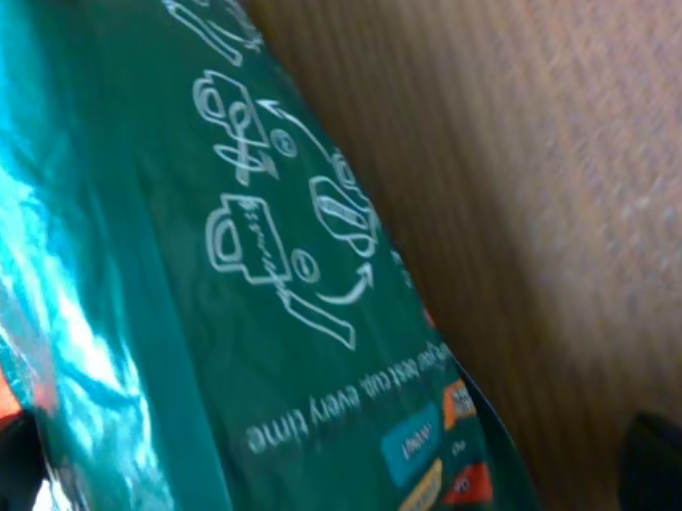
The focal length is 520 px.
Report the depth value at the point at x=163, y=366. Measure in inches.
2.4
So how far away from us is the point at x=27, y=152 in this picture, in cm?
6.5
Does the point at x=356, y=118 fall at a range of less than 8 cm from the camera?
no
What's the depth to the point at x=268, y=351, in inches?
2.7
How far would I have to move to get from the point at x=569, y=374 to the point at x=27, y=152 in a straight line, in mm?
102
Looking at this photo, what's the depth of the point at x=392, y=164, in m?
0.116
